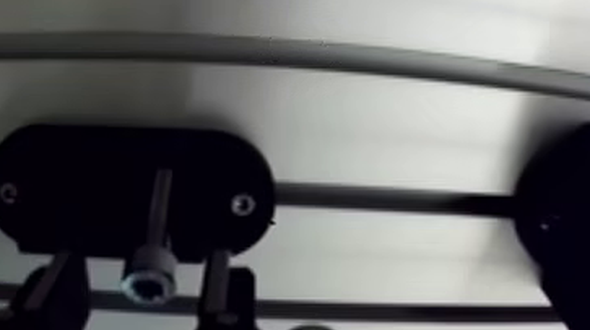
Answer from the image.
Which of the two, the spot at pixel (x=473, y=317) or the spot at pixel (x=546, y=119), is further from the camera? the spot at pixel (x=473, y=317)
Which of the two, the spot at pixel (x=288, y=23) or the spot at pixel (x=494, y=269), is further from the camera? the spot at pixel (x=494, y=269)
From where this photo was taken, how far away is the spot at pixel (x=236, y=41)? 205mm
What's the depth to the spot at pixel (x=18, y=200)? 199mm
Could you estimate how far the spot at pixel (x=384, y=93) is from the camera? 209mm
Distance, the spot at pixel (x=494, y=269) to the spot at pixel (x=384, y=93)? 88mm
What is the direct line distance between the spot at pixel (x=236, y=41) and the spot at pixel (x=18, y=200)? 92mm
